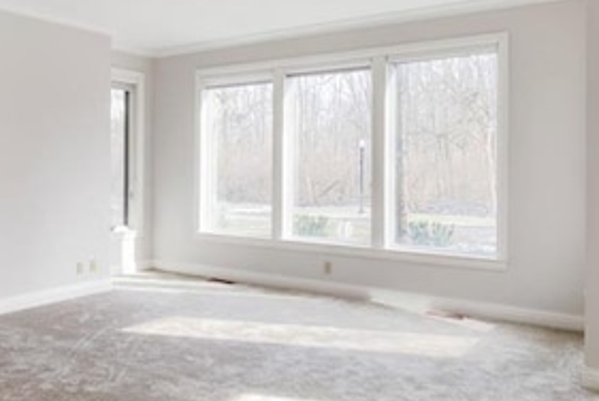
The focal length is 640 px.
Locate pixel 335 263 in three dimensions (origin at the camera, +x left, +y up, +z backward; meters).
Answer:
(-0.32, -0.63, -6.60)

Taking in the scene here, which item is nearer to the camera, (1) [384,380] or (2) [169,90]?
(1) [384,380]

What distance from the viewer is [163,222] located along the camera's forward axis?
7658 mm

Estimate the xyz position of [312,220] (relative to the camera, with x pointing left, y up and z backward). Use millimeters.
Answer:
(-92, -212, -6837)

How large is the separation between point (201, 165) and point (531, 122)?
3.42 meters

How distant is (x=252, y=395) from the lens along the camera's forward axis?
11.7 feet

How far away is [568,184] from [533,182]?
242 millimetres

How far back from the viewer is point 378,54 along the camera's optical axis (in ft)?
20.8

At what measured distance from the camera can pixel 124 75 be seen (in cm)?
726

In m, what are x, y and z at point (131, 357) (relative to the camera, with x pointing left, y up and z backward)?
(1.12, -1.04, -4.08)

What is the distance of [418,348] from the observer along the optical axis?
4.74 metres

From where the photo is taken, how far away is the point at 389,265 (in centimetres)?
634

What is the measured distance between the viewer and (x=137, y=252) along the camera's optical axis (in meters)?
7.55

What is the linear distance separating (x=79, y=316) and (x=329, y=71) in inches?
137

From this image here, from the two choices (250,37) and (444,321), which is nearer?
(444,321)

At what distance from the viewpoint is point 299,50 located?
675cm

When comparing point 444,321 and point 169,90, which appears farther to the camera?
point 169,90

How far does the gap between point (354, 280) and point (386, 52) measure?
2.20 m

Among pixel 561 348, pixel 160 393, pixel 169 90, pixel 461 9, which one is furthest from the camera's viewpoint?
pixel 169 90

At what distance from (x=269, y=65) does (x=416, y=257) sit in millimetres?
2487

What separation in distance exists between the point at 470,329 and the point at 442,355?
2.87ft

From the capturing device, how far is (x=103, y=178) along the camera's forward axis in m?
6.23

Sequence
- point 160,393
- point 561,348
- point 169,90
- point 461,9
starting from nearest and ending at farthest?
point 160,393 < point 561,348 < point 461,9 < point 169,90
